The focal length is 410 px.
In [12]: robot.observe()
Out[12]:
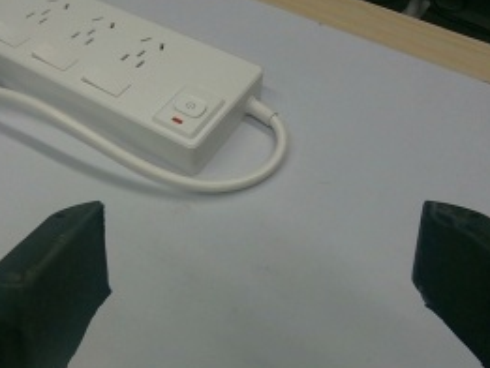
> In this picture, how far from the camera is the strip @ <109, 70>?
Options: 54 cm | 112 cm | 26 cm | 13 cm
26 cm
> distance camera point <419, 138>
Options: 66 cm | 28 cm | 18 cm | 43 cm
28 cm
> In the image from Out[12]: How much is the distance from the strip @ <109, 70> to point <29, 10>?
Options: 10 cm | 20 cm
10 cm
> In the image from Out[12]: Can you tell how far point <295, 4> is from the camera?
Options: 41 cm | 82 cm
41 cm
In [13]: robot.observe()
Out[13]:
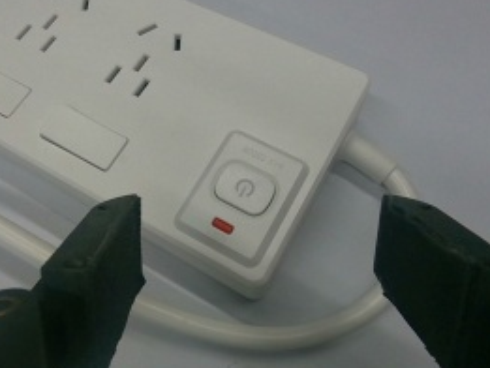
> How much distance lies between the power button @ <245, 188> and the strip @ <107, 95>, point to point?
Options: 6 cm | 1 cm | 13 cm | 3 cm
6 cm
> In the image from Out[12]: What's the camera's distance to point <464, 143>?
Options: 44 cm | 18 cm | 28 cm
28 cm
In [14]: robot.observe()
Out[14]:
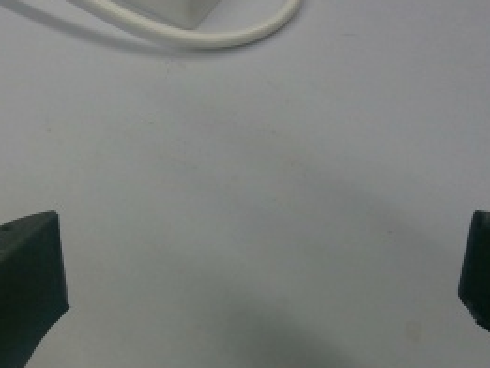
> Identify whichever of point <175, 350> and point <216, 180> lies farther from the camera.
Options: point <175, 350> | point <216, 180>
point <216, 180>
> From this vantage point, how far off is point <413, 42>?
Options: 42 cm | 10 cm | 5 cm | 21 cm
21 cm
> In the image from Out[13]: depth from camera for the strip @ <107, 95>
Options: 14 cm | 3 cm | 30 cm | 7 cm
14 cm
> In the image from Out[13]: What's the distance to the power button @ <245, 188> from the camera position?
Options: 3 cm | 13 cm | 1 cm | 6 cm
13 cm
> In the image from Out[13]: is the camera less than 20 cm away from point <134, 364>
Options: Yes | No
Yes
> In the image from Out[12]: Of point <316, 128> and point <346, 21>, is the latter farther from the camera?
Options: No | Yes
Yes
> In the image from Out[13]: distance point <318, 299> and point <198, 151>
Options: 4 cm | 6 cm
6 cm
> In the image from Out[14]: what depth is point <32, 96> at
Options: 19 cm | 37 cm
19 cm
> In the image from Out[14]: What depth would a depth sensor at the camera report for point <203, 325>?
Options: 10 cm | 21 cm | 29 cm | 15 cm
15 cm
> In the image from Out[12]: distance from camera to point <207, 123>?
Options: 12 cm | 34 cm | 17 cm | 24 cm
24 cm
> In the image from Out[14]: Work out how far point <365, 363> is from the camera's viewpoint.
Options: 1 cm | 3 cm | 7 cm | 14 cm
14 cm
